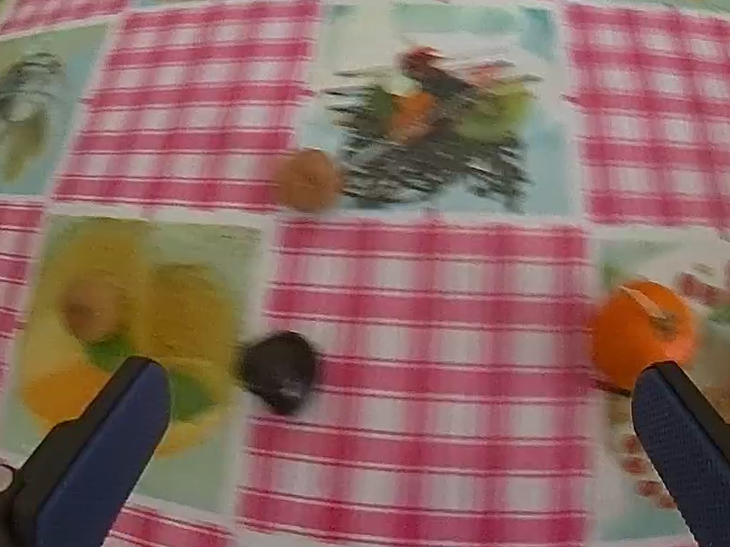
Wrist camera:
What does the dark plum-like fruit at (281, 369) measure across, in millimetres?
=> 27 millimetres
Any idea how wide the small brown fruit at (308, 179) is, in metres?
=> 0.027 metres
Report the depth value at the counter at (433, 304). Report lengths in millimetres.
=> 200 millimetres
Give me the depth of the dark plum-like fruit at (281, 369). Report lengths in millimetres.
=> 174 millimetres
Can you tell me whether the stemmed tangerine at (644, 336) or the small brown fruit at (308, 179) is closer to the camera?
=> the stemmed tangerine
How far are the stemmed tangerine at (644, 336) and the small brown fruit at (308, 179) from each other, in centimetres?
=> 13.0 centimetres
